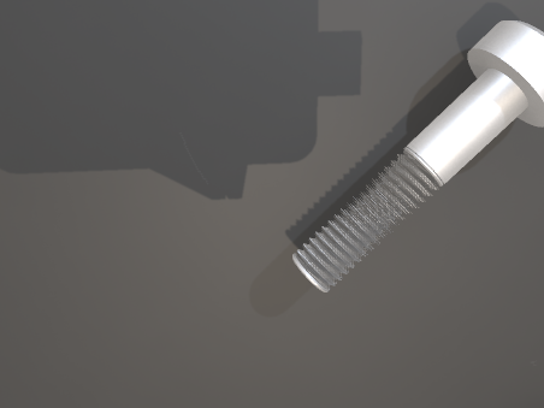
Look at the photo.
A string stretched from the bolt near (451, 141) to pixel (255, 90) would measure 7.4 cm.
Between the bolt near (451, 141) and pixel (43, 352), the one that lies farther from the camera is pixel (43, 352).
Pixel (327, 93) sits 20.3 cm from the camera.
From the lens, pixel (325, 346) is about 22.9 cm away.
Pixel (255, 90) lies at roughly 20.1 cm from the camera.
The distance from pixel (325, 346) to pixel (409, 181) is 8.5 cm.
The depth at pixel (329, 185) is 21.2 cm.
As the crow flies, pixel (329, 185) to pixel (55, 89) is 10.8 cm.
